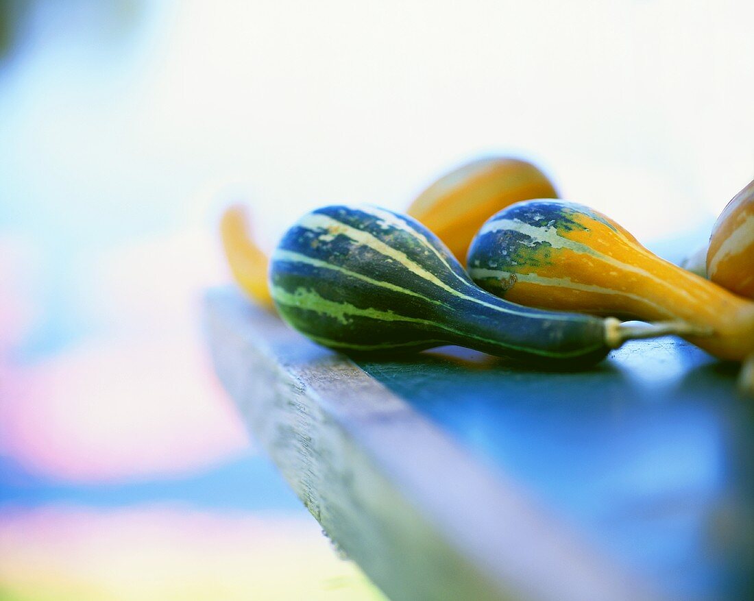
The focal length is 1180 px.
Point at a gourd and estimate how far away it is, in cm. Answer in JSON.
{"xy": [414, 296], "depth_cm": 45.3}
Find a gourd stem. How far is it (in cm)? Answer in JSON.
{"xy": [648, 330], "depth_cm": 39.3}
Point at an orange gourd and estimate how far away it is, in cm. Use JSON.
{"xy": [430, 209], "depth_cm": 59.0}
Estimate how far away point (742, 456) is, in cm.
35.4
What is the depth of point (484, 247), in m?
0.471
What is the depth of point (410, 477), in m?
0.359
